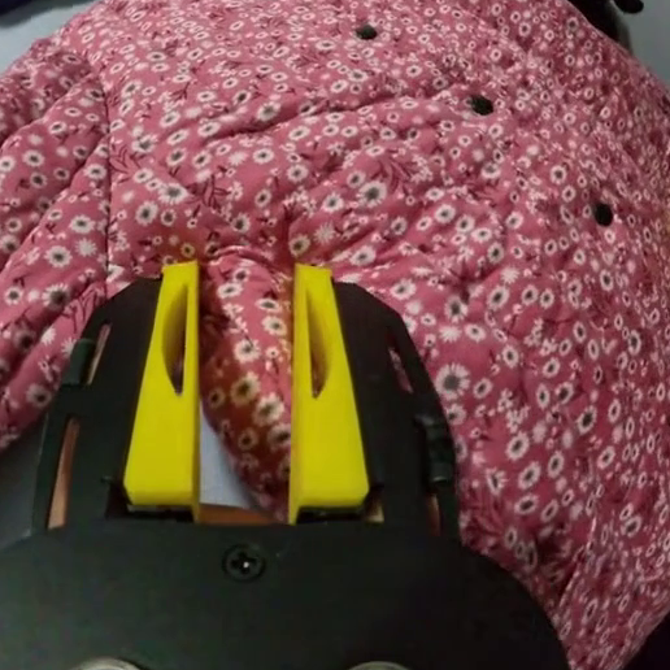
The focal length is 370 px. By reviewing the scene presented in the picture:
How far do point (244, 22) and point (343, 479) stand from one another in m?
0.349

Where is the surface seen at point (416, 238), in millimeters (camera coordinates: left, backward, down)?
(-46, -198, -52)

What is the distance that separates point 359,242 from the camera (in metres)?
0.186

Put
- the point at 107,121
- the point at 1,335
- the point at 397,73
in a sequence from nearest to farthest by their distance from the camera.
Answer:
the point at 1,335 → the point at 107,121 → the point at 397,73

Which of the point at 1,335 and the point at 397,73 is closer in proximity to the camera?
the point at 1,335

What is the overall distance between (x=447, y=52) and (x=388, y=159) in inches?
7.02

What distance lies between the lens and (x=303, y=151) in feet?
0.653

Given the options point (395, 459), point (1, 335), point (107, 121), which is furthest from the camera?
point (107, 121)

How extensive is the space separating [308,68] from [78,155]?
18.1cm

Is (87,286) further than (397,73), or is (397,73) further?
(397,73)

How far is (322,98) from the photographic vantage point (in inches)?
8.65

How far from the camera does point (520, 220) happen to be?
223 millimetres

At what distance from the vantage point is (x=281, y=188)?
0.593 ft

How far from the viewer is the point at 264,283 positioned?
6.08 inches

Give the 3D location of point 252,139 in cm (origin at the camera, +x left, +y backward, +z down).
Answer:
(4.5, -19.2, -11.6)

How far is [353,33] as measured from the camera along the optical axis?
0.861 ft

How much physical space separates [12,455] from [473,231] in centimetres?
29.5

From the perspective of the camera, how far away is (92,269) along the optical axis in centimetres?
13.9

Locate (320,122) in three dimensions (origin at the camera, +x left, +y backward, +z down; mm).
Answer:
(4, -210, -135)

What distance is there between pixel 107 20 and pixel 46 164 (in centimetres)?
19.1

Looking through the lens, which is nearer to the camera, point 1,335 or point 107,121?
point 1,335

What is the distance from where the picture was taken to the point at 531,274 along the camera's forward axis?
0.211m

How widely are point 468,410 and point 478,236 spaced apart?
0.100m
